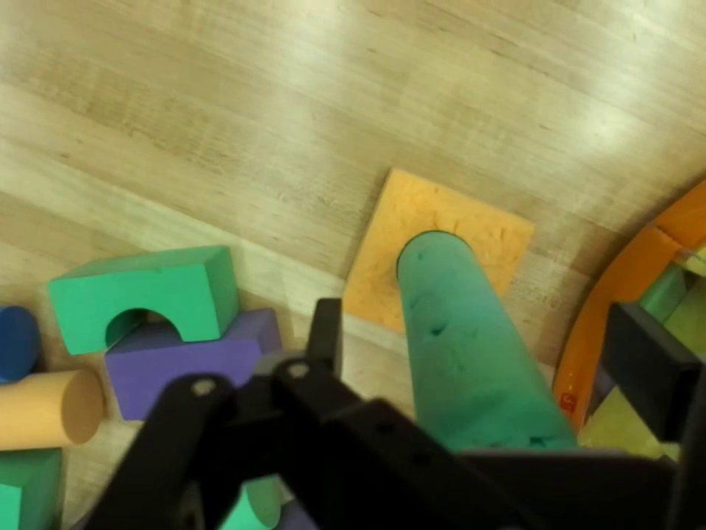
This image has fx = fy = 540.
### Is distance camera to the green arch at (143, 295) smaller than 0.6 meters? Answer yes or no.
yes

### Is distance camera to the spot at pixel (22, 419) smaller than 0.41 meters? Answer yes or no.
yes

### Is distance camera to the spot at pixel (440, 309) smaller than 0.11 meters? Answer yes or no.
no

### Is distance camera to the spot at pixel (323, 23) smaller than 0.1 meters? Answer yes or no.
no

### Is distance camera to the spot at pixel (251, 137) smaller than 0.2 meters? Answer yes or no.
no

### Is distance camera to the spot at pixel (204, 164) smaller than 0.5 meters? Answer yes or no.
yes

